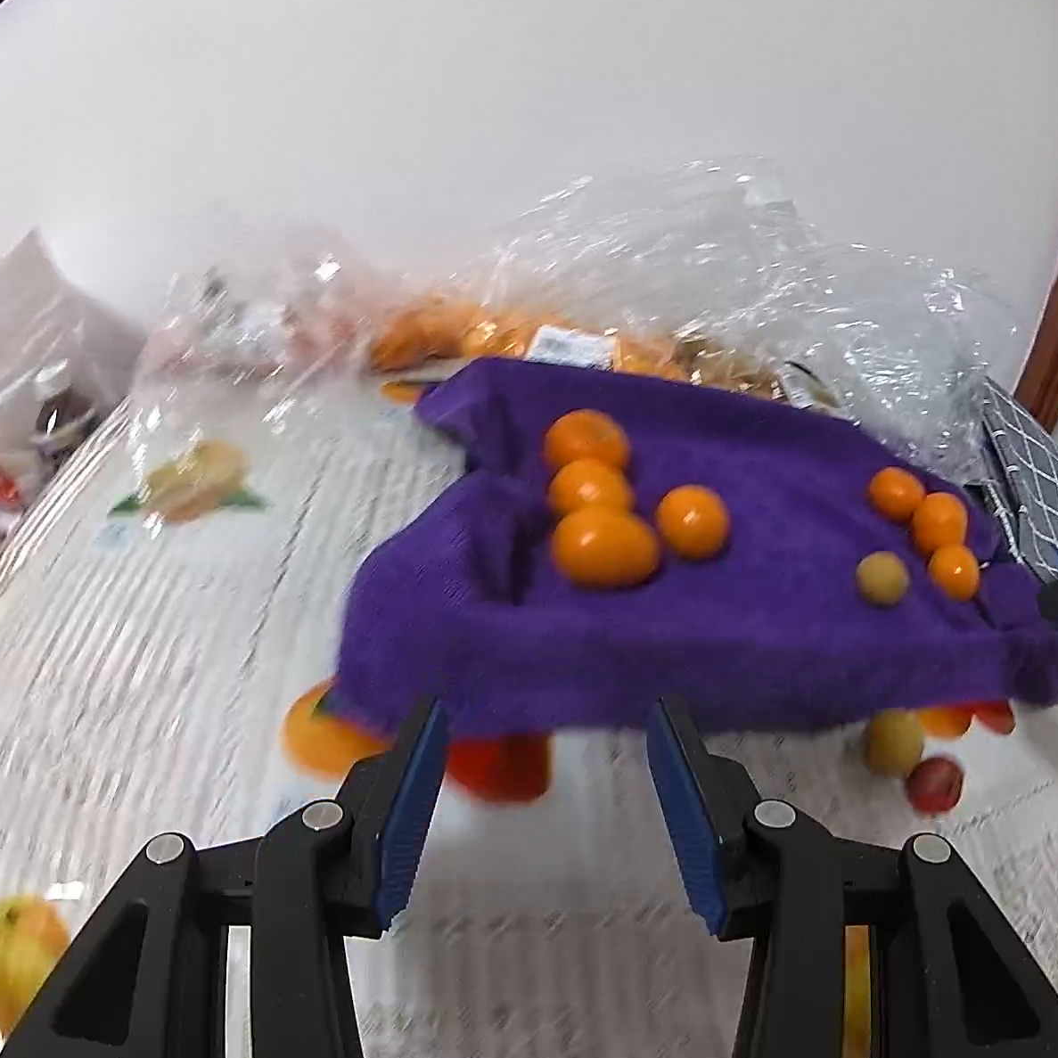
**Could a parallel gripper set to 1 inch close around the orange located at (x=598, y=545)? Write 1 for yes and 0 for no.**
0

**Which has the larger distance to the camera, the tan round fruit located at (x=880, y=577) or the purple towel?**
the tan round fruit

